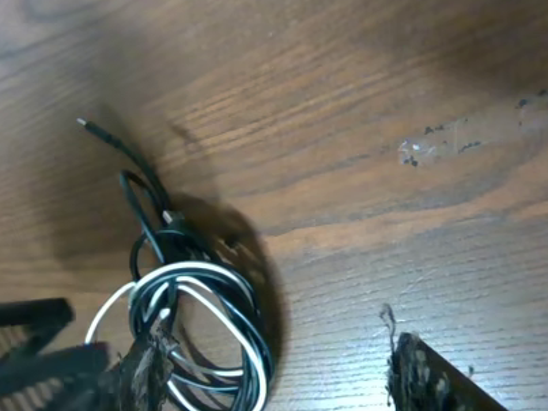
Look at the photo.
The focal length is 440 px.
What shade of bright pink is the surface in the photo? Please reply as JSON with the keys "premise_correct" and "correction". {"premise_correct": false, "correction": "The surface is not pink; it is brown with a wood grain."}
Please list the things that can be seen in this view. Black and white cables, wood-grain surface, dark gripper fingers, pale scuff
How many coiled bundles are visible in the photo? There is one coiled bundle.
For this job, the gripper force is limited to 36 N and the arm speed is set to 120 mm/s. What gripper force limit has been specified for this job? The gripper force limit is 36 N.
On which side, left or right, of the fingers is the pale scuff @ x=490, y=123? Right
